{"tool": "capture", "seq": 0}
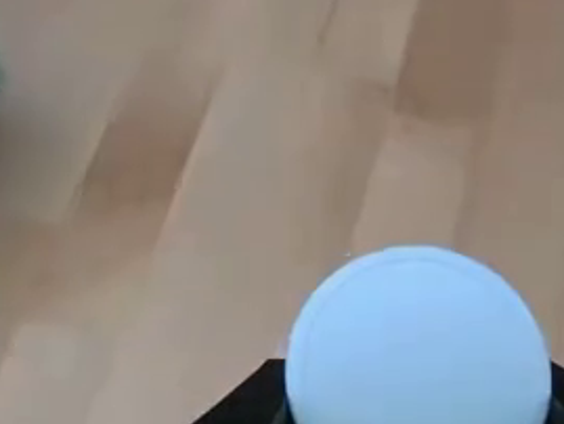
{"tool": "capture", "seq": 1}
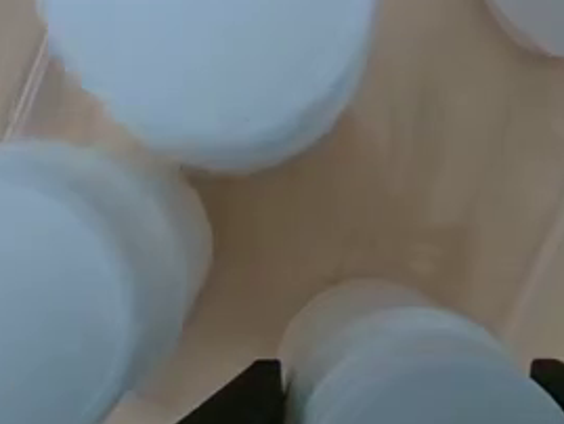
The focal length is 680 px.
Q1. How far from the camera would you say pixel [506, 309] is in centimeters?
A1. Its depth is about 16.1 cm.

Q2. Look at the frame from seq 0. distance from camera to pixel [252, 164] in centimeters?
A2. About 36.1 cm.

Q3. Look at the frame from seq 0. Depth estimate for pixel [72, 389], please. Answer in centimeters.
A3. Roughly 31.1 cm.

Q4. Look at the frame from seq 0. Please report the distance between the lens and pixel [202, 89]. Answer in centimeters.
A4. The depth is 38.4 cm.

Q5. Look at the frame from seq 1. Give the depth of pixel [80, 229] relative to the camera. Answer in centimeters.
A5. That's 7.9 cm.

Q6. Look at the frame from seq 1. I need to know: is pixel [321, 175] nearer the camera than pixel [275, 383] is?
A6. No

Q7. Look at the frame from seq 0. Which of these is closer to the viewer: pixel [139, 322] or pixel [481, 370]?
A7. Pixel [481, 370] is closer to the camera.

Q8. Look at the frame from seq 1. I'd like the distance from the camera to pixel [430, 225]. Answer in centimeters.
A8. It's roughly 15.9 cm from the lens.

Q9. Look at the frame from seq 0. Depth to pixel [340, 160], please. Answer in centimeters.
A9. 36.0 cm.

